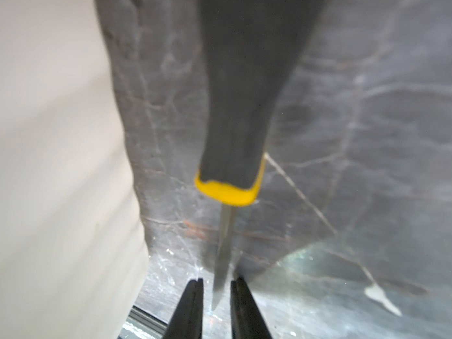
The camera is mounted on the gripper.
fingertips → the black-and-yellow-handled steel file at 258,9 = 10 centimeters
